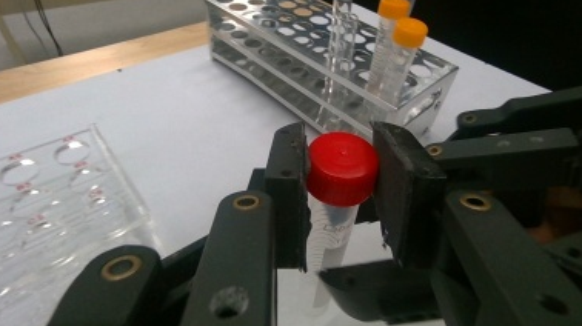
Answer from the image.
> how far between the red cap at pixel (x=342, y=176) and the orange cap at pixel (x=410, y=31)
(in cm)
15.5 centimeters
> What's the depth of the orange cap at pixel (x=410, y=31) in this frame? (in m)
0.207 meters
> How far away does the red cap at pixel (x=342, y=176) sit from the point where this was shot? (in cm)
8.7 centimeters
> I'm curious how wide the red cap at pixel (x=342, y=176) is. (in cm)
1.8 centimeters
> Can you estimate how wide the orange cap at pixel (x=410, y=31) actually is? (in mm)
20 millimeters
